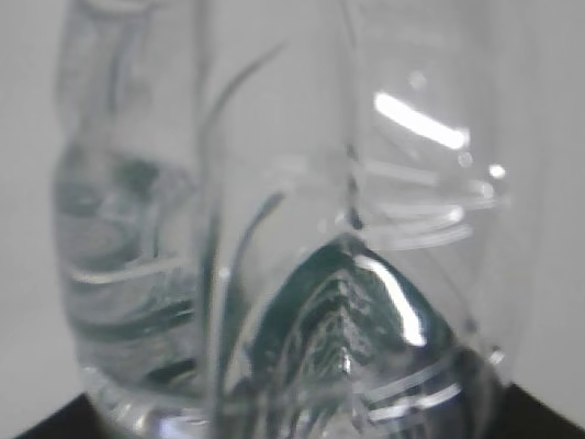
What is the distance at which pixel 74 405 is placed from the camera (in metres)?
0.08

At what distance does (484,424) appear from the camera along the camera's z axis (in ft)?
0.25

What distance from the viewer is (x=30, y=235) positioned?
26.5cm

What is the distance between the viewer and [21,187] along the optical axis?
25.7 centimetres

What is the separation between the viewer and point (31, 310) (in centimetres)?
27.2

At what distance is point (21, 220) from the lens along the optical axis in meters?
0.26

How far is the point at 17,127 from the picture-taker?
0.25m

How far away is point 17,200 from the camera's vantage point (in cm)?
25.5

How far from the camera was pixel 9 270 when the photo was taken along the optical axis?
25.6 centimetres
